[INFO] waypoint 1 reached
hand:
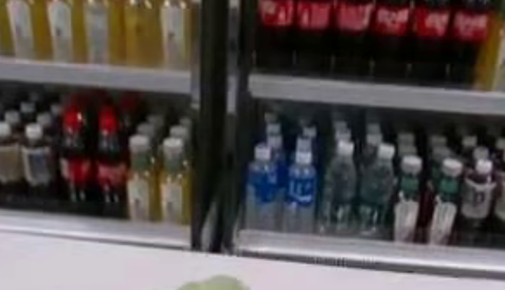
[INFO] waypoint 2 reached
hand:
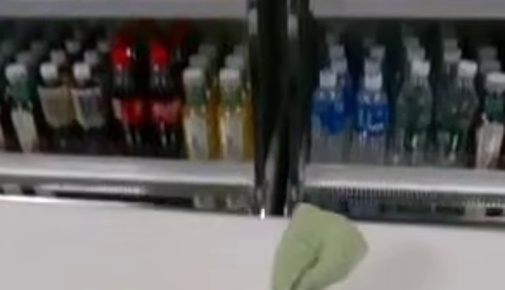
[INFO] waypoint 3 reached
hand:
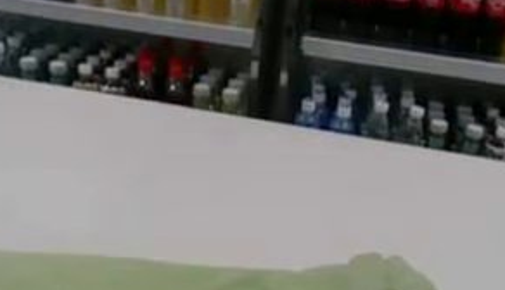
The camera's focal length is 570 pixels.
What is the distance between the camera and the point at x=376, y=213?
44.5 centimetres
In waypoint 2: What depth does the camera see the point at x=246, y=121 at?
111.7 centimetres
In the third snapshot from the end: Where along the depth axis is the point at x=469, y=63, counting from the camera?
108.2 centimetres
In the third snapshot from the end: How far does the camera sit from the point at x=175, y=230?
118.4 centimetres
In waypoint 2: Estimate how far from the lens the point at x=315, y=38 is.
109.7 centimetres
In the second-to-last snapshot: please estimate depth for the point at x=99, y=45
123.1 centimetres
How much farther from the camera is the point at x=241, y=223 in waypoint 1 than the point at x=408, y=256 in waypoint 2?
88.3 centimetres
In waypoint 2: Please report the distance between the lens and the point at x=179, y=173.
112.0 centimetres
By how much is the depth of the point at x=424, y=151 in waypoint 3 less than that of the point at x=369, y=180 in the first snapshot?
59.1 centimetres
